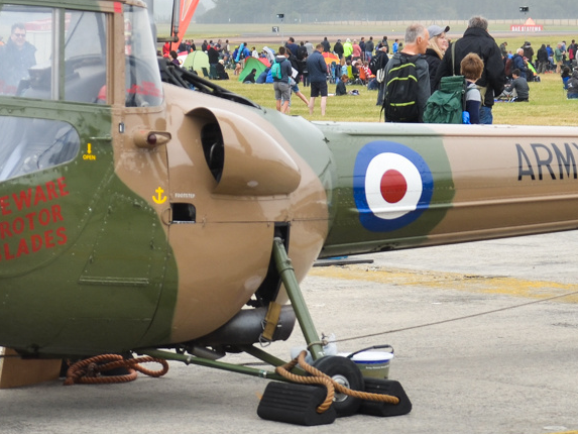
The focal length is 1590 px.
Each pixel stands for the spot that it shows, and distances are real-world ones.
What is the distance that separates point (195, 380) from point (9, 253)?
2141 mm

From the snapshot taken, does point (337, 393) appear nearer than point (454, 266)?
Yes

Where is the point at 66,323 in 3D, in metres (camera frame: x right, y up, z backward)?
(-1.04, -0.50, -7.60)

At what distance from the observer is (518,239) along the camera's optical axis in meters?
16.2

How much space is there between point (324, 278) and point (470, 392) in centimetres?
478

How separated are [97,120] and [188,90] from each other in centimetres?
74

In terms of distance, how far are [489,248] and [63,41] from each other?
321 inches

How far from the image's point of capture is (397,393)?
7.96 m

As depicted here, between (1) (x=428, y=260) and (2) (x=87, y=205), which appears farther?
(1) (x=428, y=260)

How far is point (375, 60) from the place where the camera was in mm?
49980

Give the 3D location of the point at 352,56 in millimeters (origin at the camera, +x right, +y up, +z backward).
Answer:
(2302, 5836, -57638)

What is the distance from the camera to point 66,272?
7.50 metres

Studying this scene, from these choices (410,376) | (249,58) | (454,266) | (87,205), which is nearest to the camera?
(87,205)

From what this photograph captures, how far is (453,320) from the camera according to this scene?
36.1 ft

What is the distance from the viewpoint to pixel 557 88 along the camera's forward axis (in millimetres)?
53410

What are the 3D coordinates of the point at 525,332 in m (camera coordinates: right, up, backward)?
(1.57, -0.77, -10.49)

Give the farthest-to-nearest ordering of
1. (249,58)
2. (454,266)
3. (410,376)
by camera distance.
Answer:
1. (249,58)
2. (454,266)
3. (410,376)

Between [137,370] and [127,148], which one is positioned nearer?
[127,148]

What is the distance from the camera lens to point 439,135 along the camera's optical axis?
29.7 ft

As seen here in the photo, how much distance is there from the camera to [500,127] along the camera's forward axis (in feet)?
31.4

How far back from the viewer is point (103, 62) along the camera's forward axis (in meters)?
7.60

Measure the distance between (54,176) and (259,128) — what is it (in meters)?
1.19

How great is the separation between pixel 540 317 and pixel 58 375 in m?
3.72
